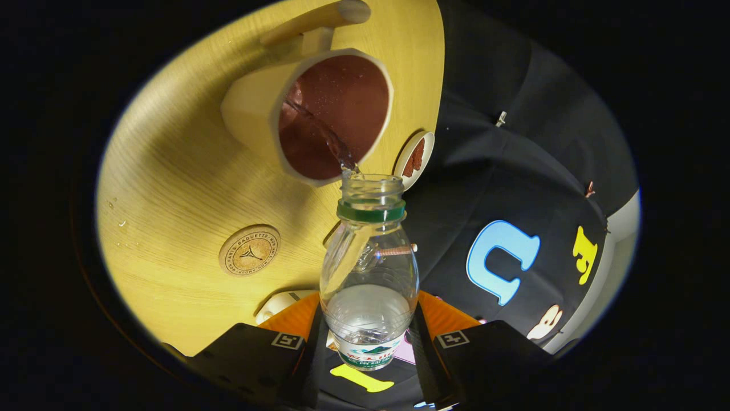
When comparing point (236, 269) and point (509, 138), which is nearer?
point (236, 269)

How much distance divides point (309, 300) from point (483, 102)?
1.019 m

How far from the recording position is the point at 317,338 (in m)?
0.072

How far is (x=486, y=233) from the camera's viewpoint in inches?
22.05

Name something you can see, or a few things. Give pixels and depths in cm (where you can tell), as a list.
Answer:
- wooden table [171,188]
- round wooden coaster [250,249]: 20.5 cm
- clear plastic bottle [369,268]
- cream cup [319,114]
- small white dish [415,158]

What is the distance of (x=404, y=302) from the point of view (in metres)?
0.091

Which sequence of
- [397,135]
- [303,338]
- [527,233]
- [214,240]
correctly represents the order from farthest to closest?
[527,233], [397,135], [214,240], [303,338]

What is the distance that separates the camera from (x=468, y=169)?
0.674 m

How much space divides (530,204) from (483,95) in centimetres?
60.4

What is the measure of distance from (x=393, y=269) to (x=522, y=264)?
2.291 ft

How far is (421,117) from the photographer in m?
0.405

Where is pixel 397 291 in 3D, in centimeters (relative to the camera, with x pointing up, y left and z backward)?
(-4.7, -1.4, -9.0)

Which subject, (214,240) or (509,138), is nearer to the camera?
(214,240)

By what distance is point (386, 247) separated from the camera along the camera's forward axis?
3.62 inches

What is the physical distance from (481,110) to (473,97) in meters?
0.084

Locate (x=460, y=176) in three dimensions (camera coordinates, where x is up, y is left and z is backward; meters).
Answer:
(0.166, -0.360, -0.667)

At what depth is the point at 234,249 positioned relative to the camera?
0.587 ft

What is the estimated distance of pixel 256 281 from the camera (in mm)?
248
